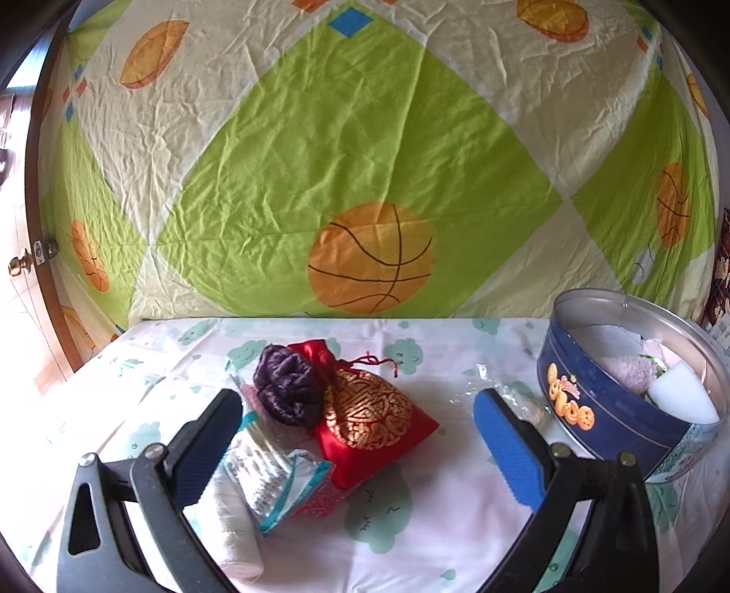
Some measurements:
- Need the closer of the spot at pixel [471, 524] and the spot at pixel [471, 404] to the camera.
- The spot at pixel [471, 524]
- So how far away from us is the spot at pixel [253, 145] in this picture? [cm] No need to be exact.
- 25 centimeters
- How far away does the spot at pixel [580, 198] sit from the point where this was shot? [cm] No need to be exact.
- 25 centimeters
